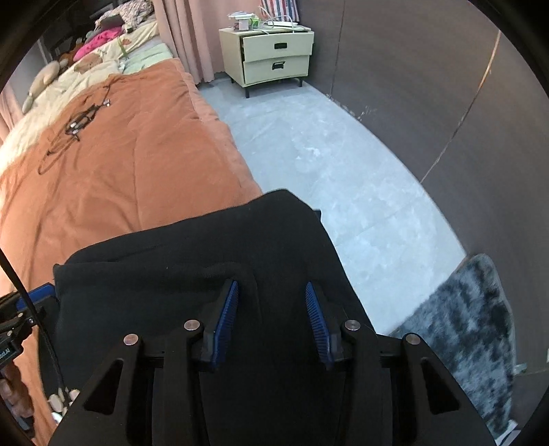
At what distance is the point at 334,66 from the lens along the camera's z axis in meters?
0.925

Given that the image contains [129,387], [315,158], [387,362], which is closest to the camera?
[129,387]

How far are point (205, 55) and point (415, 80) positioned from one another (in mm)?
1316

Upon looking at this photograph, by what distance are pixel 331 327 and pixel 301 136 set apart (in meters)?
1.063

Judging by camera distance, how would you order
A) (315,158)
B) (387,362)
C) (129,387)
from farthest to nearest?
(315,158) → (387,362) → (129,387)

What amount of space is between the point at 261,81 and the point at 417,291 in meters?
1.386

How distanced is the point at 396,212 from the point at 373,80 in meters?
0.645

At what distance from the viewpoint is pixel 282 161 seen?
0.921m

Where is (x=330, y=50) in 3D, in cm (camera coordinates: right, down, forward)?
(31.4, -99.8, 85.8)

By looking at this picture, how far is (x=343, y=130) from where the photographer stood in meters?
1.026

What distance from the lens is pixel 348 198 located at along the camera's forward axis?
831mm

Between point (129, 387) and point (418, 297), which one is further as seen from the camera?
point (418, 297)

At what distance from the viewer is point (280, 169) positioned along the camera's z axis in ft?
2.957

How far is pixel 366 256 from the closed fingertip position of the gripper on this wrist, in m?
0.683

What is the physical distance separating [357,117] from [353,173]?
427 millimetres

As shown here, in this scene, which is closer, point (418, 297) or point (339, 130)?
point (418, 297)

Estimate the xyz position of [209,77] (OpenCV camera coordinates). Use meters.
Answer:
(-0.469, -1.121, 1.245)

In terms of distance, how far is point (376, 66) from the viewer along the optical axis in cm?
70.3

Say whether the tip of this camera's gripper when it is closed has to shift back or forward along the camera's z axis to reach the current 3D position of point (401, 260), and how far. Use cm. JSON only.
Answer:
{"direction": "forward", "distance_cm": 58.4}

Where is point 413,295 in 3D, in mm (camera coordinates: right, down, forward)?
(505, 228, 653)

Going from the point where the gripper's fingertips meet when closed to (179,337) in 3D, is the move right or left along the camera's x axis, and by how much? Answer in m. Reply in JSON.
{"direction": "left", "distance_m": 0.036}

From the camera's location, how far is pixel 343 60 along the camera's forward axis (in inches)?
33.04

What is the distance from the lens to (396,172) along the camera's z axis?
2.953ft

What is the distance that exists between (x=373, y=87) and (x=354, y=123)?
0.887 ft

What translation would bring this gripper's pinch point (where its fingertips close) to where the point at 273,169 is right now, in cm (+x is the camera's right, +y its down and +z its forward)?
(-0.3, -30.3, 77.3)

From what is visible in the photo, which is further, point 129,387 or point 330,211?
point 330,211

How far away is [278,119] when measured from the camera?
1.071m
